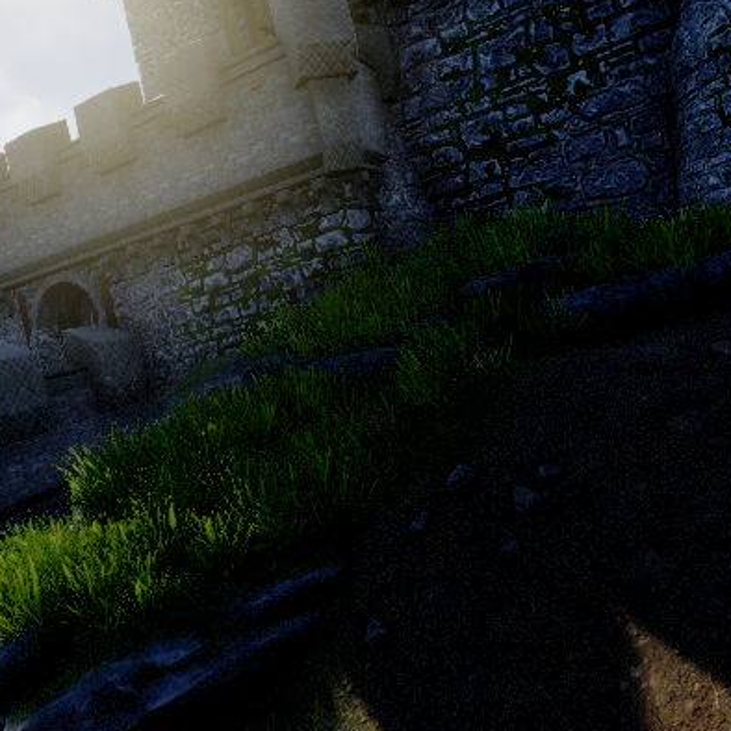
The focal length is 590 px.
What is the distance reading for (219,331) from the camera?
15353mm

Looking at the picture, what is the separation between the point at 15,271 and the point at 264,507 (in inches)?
594

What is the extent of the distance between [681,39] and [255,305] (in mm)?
10991

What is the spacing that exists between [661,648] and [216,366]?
9.50m

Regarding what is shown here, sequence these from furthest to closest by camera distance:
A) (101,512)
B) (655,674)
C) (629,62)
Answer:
(629,62) → (101,512) → (655,674)

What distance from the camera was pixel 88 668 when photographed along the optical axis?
5.61m

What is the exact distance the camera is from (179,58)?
13.2 meters

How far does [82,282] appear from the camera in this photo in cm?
1696

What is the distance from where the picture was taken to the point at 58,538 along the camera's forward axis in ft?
21.7

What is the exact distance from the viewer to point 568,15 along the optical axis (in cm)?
1317

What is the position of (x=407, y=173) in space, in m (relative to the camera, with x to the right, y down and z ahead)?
(1.04, -4.94, 14.86)

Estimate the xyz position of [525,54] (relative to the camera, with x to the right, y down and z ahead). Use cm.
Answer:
(378, -740, 1368)

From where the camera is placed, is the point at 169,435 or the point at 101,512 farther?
the point at 169,435

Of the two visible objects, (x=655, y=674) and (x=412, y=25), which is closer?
(x=655, y=674)

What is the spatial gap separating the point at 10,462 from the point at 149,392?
4.37m

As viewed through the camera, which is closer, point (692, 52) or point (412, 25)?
point (692, 52)

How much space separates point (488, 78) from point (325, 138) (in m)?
4.70

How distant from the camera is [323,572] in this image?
6533 mm

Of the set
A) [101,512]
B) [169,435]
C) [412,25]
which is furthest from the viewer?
[412,25]

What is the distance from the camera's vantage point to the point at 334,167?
12717 millimetres

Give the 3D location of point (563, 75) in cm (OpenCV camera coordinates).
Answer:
(456, -677, 1346)

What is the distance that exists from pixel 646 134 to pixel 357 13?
305 inches

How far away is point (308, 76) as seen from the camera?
40.0 ft
